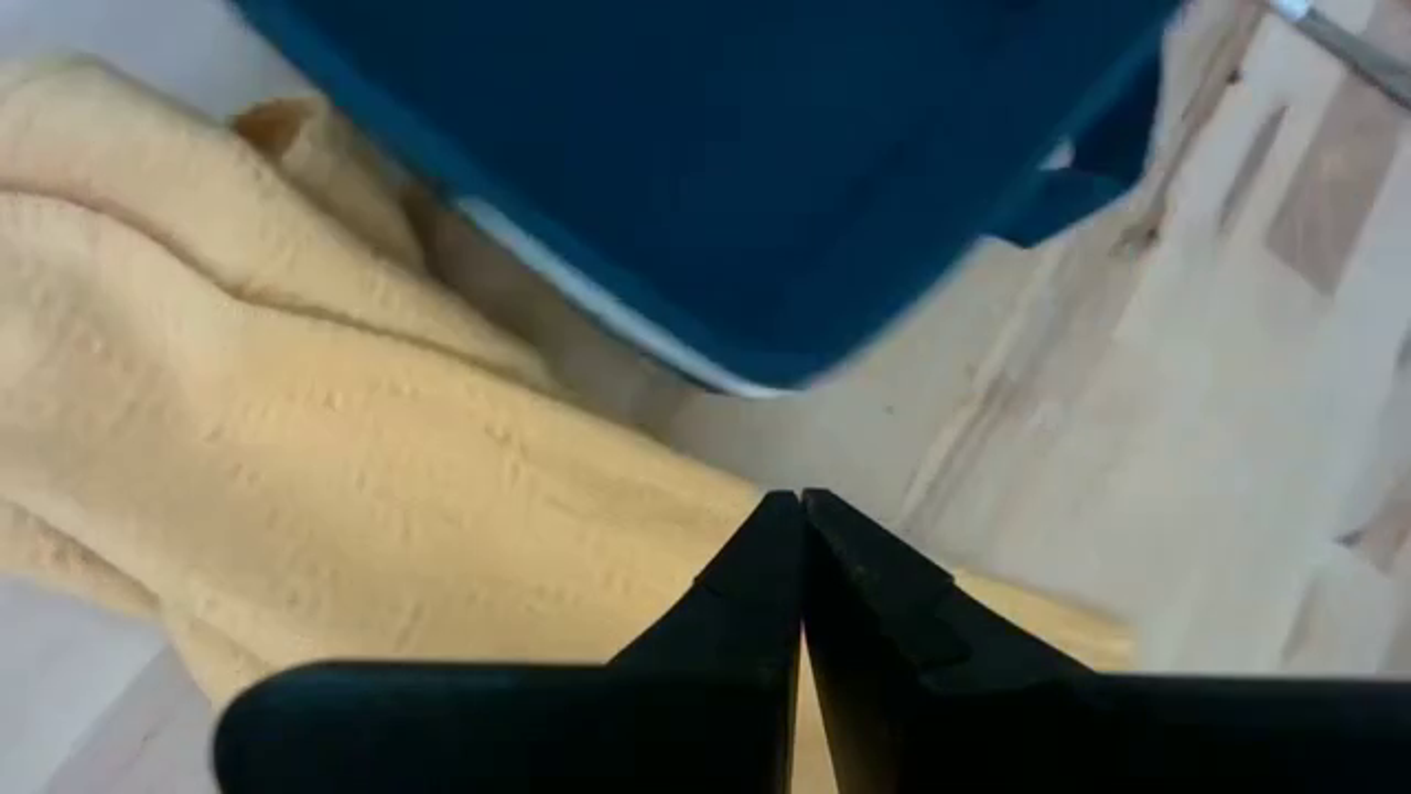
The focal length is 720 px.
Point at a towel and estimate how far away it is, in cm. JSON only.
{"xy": [316, 477], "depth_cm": 21.9}
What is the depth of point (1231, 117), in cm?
35.8
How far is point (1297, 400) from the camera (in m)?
0.330
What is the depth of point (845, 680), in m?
0.076
